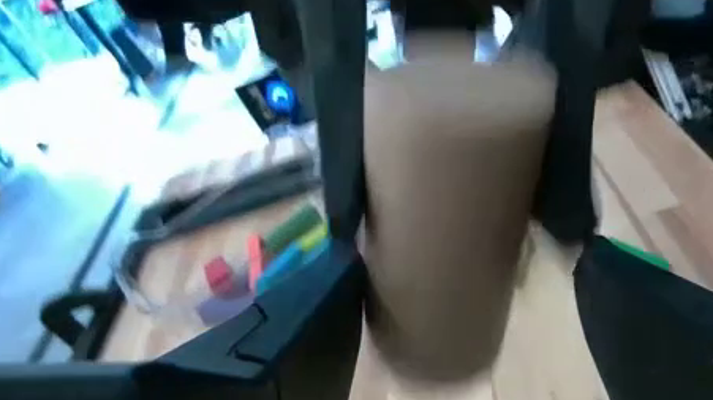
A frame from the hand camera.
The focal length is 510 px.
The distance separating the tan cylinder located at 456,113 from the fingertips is 4.5 centimeters.
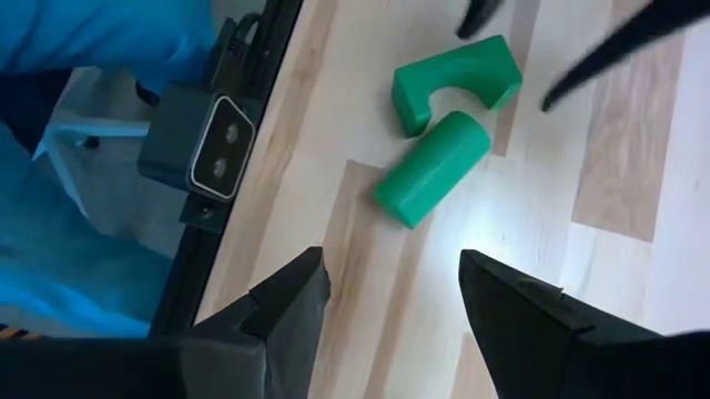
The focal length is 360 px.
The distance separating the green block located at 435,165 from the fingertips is 8.3 centimeters.
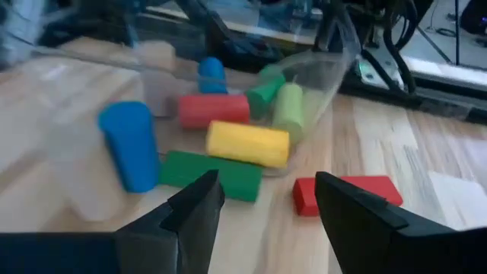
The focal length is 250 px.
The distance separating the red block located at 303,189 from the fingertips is 7.7 centimeters.
